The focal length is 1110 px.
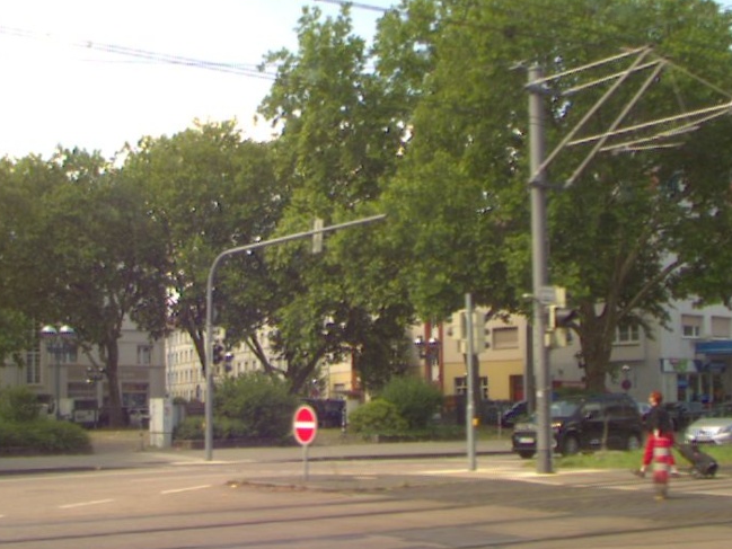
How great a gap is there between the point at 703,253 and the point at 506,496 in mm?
33105

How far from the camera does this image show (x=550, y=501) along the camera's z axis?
15.9m

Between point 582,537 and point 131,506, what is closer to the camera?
point 582,537

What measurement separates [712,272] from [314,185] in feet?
69.1

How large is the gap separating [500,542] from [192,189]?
54916mm

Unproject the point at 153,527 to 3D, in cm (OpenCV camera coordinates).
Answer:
(-240, 275, 1221)

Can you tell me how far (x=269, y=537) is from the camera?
11353mm

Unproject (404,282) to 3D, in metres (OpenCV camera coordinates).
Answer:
(1.60, 0.39, 51.25)

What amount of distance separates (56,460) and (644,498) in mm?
17229

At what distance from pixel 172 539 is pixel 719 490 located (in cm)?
995

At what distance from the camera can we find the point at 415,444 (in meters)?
38.8

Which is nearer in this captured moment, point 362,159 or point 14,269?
point 362,159

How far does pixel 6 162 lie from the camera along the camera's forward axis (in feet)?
198

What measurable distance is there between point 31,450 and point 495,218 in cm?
2194

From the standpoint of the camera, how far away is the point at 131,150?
2913 inches

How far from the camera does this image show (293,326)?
60.4m

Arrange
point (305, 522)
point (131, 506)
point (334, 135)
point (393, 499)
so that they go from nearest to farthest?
1. point (305, 522)
2. point (131, 506)
3. point (393, 499)
4. point (334, 135)

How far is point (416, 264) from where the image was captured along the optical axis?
46484 millimetres

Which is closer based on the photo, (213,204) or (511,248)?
(511,248)

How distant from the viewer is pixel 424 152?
165ft

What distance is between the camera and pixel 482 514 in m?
13.8

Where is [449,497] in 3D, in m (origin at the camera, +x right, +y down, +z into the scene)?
(1.18, 3.14, 16.31)

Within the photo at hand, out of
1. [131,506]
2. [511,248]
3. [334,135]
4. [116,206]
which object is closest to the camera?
[131,506]
